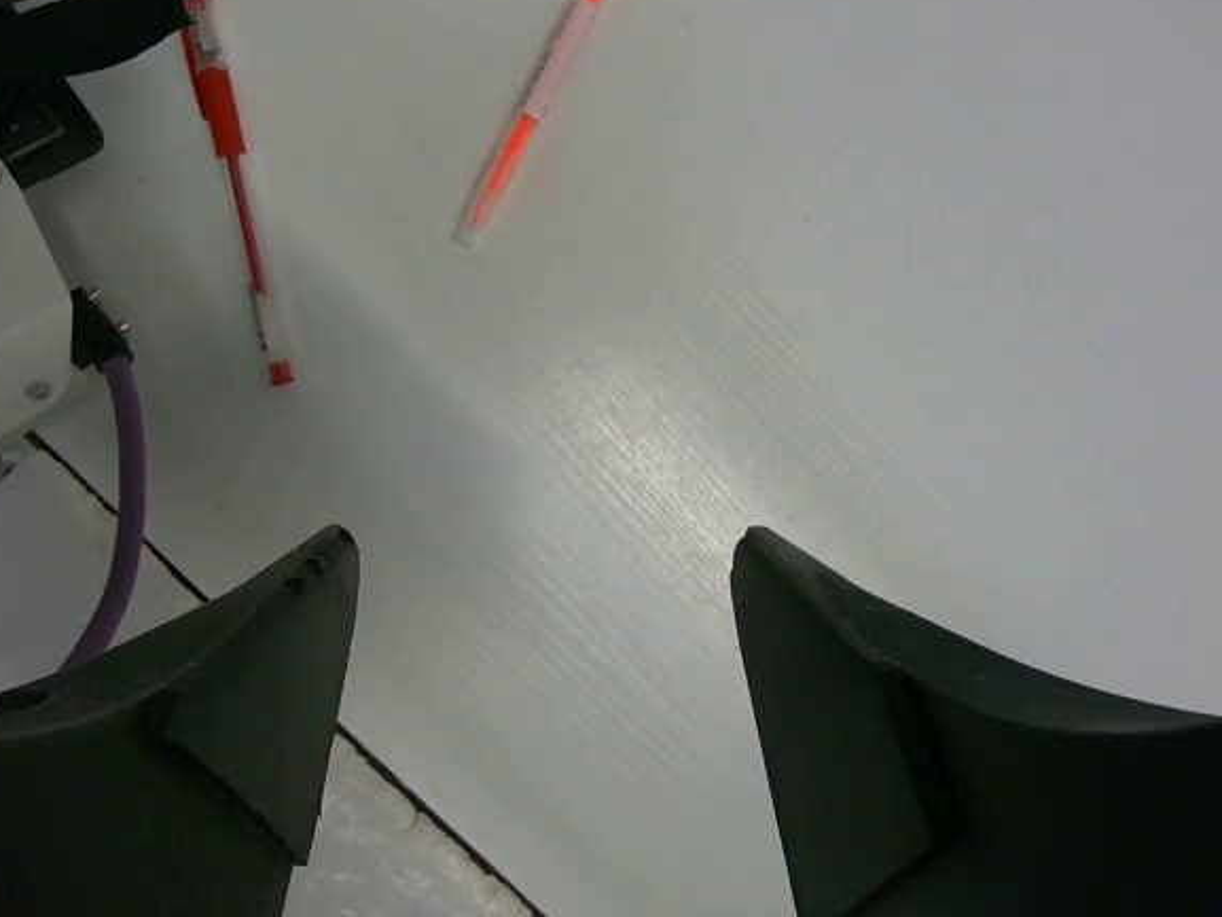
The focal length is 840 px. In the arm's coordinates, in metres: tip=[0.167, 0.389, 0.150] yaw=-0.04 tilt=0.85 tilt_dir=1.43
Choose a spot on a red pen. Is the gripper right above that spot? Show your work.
Red pen: at (208, 64)
Where the gripper would land: (502, 477)
Gap right in the picture ≈ -0.102 m
Gap up in the picture ≈ 0.147 m
Picture right, in the arm's axes = (cos(yaw), sin(yaw)) = (cos(-0.04), sin(-0.04)) = (0.999, -0.040)
Picture up, in the arm's axes = (-sin(yaw), cos(yaw)) = (0.040, 0.999)
Move = gap right × picture right + gap up × picture up = -0.102 × (0.999, -0.040) + 0.147 × (0.040, 0.999) = (-0.096, 0.151) m
New position = tip + move = (0.167, 0.389) + (-0.096, 0.151) = (0.071, 0.540) m
Length of the move = √((-0.096)² + 0.151²) = 0.179 m
Lined up (within 0.02 m)? 0.179 ≥ 0.02, so no
